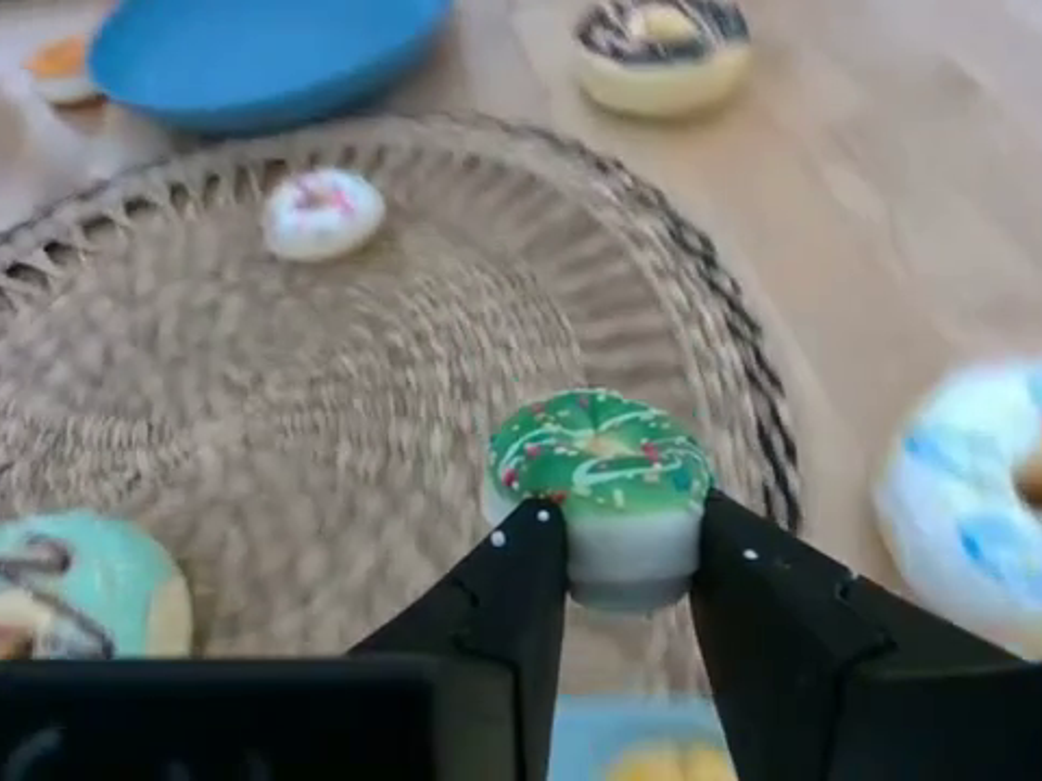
Q: Tap the small pale donut near <324, 209> on its left side, camera view. Does the small pale donut near <324, 209> end up farther or closer, relative to the small green donut near <593, 454>?
1) farther
2) closer
A: 2) closer
Q: Which way does the small pale donut near <324, 209> slide in the picture if it's pulled away from the small green donut near <593, 454>, right or left?
1) left
2) right
A: 1) left
Q: If the small pale donut near <324, 209> is ranked as less distant from the camera than the small green donut near <593, 454>, is that ranking wrong or correct?
1) wrong
2) correct
A: 1) wrong
Q: Measuring in pixels up from the bottom edge of the photo, is the small pale donut near <324, 209> at a lesser height than the small green donut near <593, 454>?
1) no
2) yes
A: 1) no
